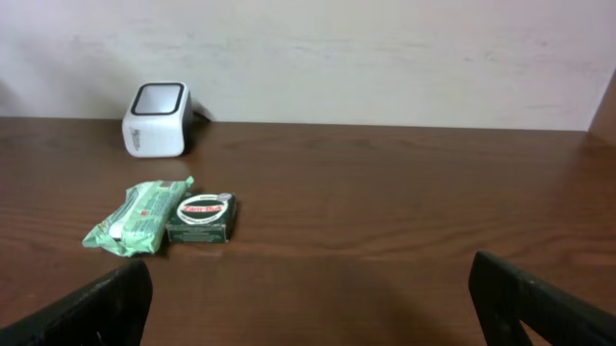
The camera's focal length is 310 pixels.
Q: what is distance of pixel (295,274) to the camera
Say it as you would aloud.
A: thirty centimetres
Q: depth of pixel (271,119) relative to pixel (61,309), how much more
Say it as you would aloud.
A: fifty-five centimetres
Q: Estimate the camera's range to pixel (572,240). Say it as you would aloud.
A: thirty-four centimetres
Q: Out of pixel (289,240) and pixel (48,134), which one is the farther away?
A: pixel (48,134)
